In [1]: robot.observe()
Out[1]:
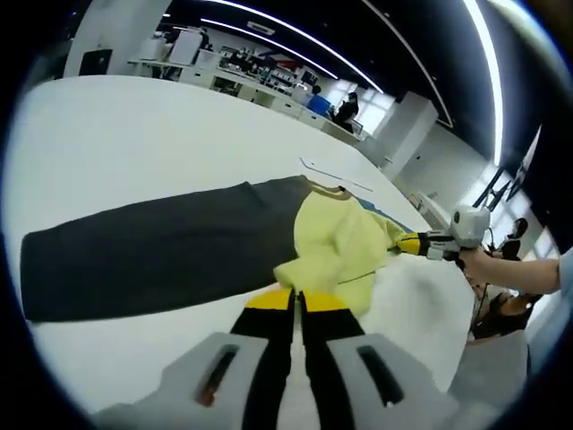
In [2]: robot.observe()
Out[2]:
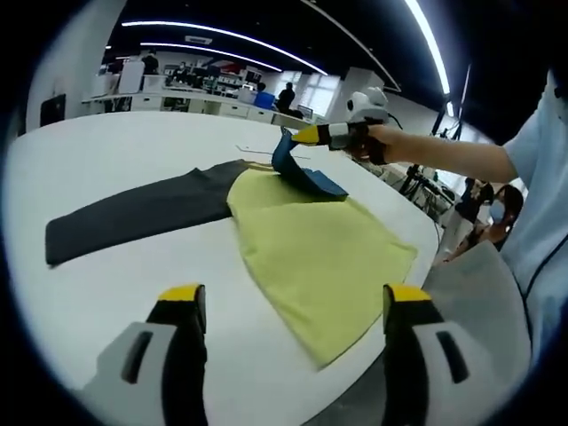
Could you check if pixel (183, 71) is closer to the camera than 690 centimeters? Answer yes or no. Yes.
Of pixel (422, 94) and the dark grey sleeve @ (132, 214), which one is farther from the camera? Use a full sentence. Checking the dark grey sleeve @ (132, 214) against pixel (422, 94), the farther from the camera turns out to be pixel (422, 94).
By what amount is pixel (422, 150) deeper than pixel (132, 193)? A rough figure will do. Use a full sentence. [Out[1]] The offset in depth of pixel (422, 150) relative to pixel (132, 193) is 391 centimeters.
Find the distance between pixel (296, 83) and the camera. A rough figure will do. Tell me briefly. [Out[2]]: Pixel (296, 83) is at a depth of 551 centimeters.
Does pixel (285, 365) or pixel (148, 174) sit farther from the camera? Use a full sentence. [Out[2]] Of the pair pixel (285, 365) and pixel (148, 174), the one farther out is pixel (148, 174).
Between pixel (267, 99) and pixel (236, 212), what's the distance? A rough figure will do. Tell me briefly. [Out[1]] Straight-line distance, pixel (267, 99) to pixel (236, 212): 245 centimeters.
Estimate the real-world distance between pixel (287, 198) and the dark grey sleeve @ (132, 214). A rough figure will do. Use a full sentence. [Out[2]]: The dark grey sleeve @ (132, 214) lies at a distance from pixel (287, 198) of about 28 centimeters.
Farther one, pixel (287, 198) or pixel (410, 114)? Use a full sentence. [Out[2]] Measured from the camera, the farther of pixel (287, 198) and pixel (410, 114) is pixel (410, 114).
